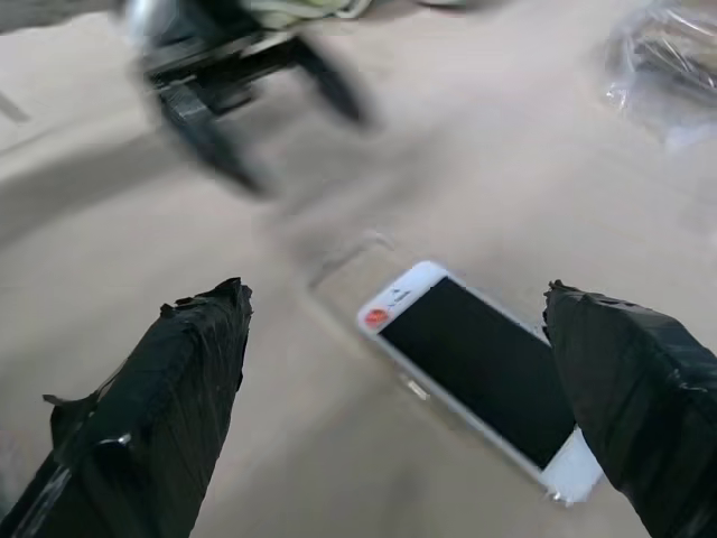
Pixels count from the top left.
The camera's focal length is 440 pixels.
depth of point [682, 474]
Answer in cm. It's about 6.0 cm away.
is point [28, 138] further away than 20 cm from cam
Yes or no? Yes.
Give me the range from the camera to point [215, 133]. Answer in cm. 21.2 cm.
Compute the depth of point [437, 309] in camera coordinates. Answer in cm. About 22.5 cm from the camera.
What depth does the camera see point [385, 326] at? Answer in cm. The camera is 22.1 cm from point [385, 326].
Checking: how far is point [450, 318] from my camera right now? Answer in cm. Estimated at 22.1 cm.
